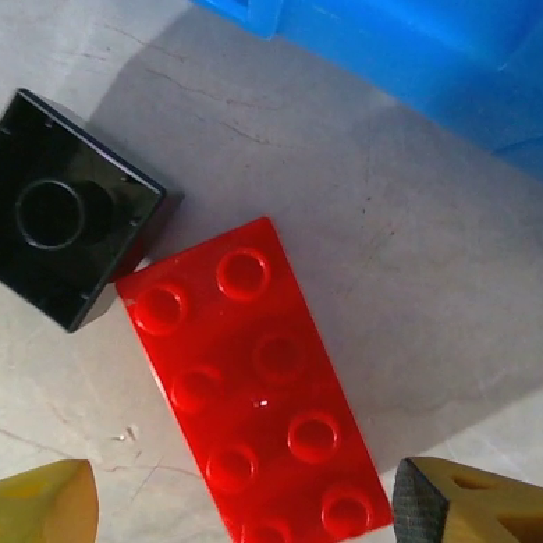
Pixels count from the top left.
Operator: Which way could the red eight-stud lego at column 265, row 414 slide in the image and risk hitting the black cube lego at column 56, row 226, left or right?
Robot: left
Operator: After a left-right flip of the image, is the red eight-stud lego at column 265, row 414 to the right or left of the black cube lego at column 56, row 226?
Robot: left
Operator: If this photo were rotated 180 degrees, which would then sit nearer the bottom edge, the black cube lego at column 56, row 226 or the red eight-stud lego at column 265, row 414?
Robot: the black cube lego
